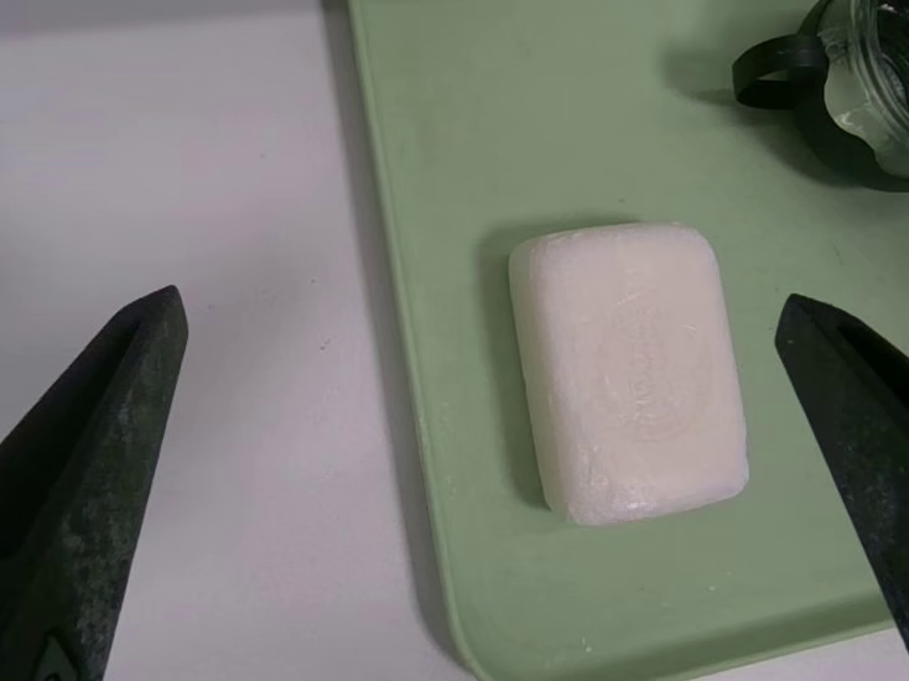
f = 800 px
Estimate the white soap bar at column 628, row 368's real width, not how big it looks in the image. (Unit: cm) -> Somewhere near 6.3cm.
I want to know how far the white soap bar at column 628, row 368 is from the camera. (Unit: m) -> Looks like 0.230m.
